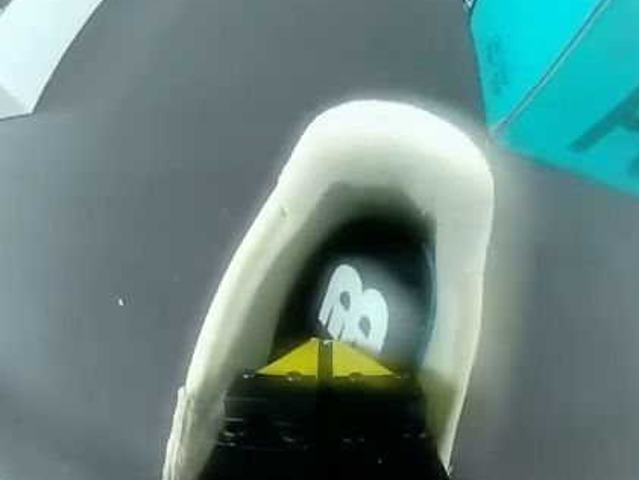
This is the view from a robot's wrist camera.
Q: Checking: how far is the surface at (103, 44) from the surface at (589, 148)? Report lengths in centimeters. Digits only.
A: 40.2
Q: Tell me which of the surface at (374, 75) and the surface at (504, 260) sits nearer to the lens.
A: surface at (504, 260)
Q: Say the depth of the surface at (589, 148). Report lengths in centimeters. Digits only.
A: 14.4
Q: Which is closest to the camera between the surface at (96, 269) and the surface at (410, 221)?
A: surface at (410, 221)
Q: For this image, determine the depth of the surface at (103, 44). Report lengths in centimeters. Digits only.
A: 20.8
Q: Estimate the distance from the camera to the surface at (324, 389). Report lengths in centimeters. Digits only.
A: 7.9
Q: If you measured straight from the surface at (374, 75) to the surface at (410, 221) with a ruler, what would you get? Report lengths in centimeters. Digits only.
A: 15.5
